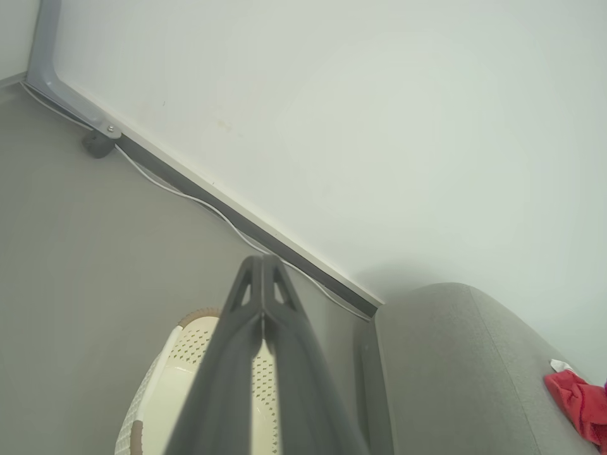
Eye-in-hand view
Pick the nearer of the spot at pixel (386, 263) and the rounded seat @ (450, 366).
the rounded seat @ (450, 366)
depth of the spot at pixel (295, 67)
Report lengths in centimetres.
about 60.1 centimetres
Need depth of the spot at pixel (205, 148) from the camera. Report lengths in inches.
about 28.2 inches
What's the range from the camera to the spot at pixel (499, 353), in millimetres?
about 572 millimetres
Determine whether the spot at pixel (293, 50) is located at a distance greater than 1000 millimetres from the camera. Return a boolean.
false
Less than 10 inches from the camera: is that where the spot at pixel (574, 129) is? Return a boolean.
false
